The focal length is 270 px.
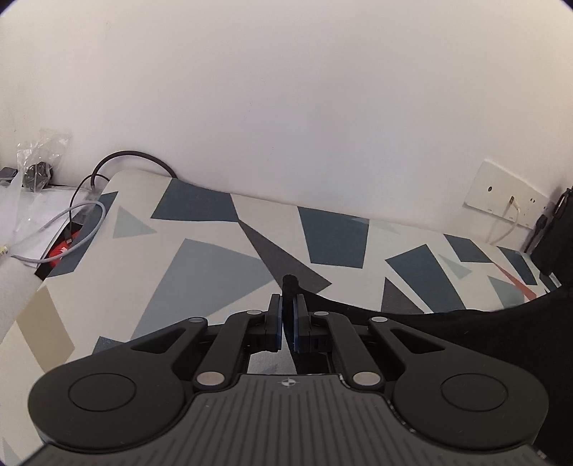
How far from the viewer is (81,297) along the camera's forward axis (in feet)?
0.605

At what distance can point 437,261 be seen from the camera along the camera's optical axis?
0.342 meters

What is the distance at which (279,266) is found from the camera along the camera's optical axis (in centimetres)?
26.8

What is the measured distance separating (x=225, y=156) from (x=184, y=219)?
0.332ft

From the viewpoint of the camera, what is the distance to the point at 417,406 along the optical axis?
4.6 cm

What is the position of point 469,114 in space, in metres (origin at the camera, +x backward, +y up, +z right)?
(-0.303, 0.185, 0.275)

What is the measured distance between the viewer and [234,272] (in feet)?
0.816

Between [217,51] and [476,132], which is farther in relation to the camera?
[476,132]

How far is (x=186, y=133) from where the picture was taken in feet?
1.025

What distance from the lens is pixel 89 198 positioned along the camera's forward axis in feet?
0.933

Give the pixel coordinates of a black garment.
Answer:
(484, 330)

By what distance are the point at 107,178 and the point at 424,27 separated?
0.487 m

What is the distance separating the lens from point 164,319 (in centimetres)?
19.4

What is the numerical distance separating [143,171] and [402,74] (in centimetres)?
37.1

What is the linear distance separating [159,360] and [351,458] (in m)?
0.056

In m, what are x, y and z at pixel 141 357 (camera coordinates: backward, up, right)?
(-0.063, -0.035, -0.042)

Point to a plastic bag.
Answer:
[39,158]

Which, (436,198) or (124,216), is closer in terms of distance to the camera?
(124,216)

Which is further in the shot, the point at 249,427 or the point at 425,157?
the point at 425,157
